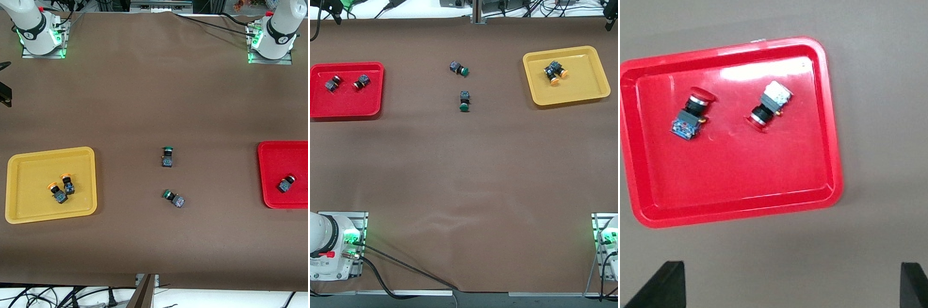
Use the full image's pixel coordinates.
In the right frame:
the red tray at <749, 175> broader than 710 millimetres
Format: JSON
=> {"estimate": false}
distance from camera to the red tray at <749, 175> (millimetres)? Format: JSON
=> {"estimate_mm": 585}
